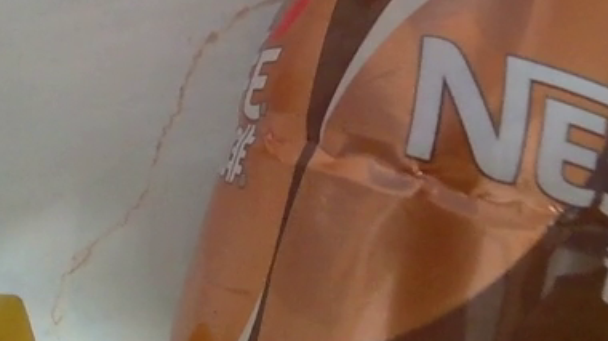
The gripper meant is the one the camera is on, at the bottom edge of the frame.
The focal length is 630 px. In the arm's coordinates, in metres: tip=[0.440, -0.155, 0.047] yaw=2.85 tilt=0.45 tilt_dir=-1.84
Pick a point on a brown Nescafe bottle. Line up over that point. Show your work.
Brown Nescafe bottle: pixel (493, 189)
Spot straight below the gripper: (312, 326)
Offset right in the image ~ 0.020 m
Offset up in the image ~ 0.025 m
Image right, in the arm's axes = (cos(yaw), sin(yaw)) = (cos(2.85), sin(2.85)) = (-0.958, 0.287)
Image up, in the arm's axes = (-sin(yaw), cos(yaw)) = (-0.287, -0.958)
Move = offset right * image right + offset up * image up = 0.020 * (-0.958, 0.287) + 0.025 * (-0.287, -0.958) = (-0.026, -0.018) m
Target = tip + move = (0.440, -0.155) + (-0.026, -0.018) = (0.414, -0.173) m
Length of the move = sqrt((-0.026)**2 + (-0.018)**2) = 0.032 m
Lined up before the move (within 0.02 m)? 0.032 >= 0.02, so no
